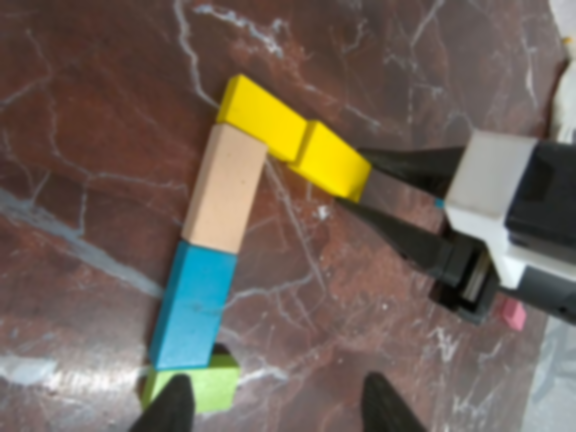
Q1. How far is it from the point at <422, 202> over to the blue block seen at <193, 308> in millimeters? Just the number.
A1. 239

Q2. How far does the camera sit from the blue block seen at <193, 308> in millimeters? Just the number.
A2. 158

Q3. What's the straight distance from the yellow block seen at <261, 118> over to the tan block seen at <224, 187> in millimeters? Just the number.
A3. 42

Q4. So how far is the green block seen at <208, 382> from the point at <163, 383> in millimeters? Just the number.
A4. 26

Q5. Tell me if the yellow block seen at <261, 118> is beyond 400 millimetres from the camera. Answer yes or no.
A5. No.

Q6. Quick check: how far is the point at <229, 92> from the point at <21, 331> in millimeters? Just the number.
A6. 137

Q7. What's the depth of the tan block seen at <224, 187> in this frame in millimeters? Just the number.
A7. 159

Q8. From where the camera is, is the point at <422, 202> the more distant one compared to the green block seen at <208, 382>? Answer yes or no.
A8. Yes.

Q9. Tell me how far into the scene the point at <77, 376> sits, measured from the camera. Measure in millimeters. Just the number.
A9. 143

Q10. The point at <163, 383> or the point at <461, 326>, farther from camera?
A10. point at <461, 326>

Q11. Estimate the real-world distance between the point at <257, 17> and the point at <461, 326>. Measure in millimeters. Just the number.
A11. 412

